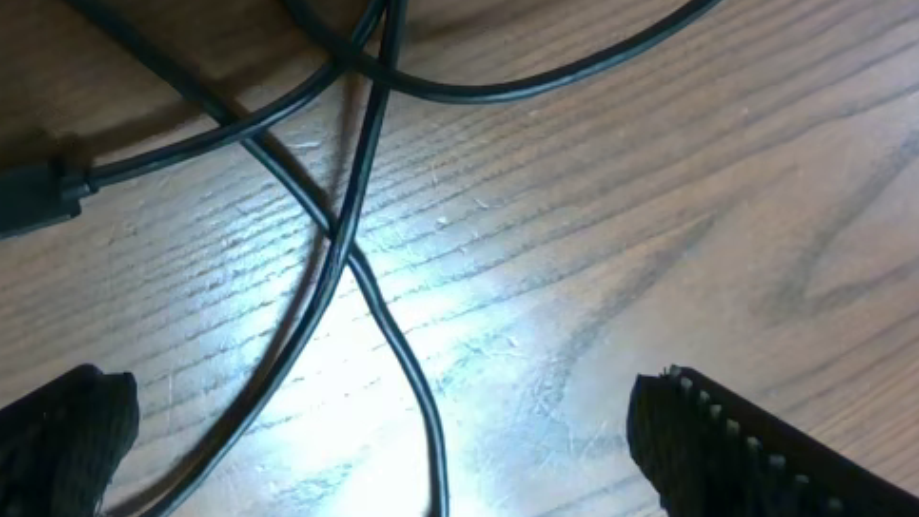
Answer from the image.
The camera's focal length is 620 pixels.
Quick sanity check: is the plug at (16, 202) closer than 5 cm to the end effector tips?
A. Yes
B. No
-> B. No
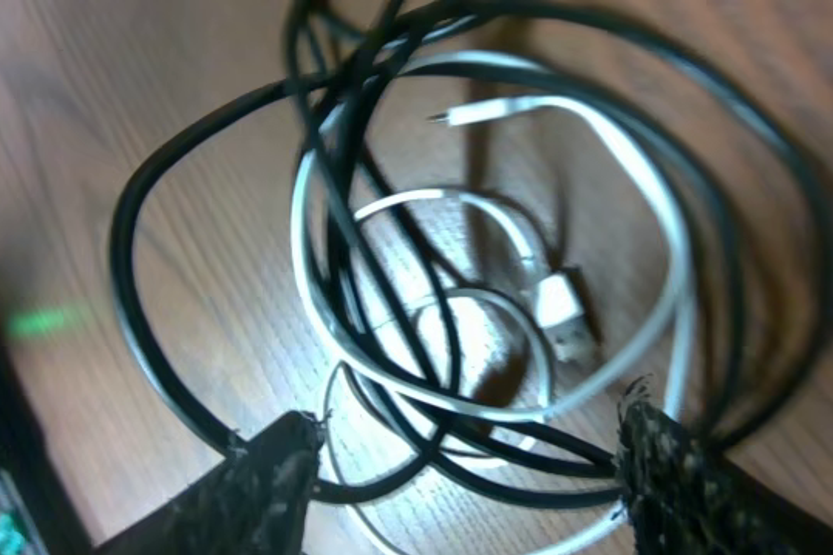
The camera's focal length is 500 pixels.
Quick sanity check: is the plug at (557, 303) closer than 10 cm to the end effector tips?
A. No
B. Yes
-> B. Yes
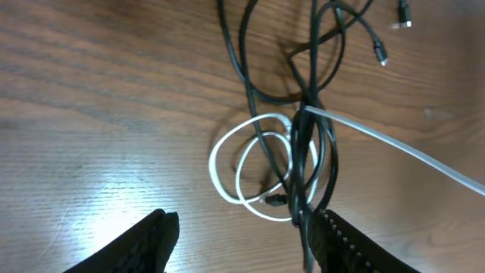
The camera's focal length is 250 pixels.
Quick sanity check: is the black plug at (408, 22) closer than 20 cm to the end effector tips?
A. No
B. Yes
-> A. No
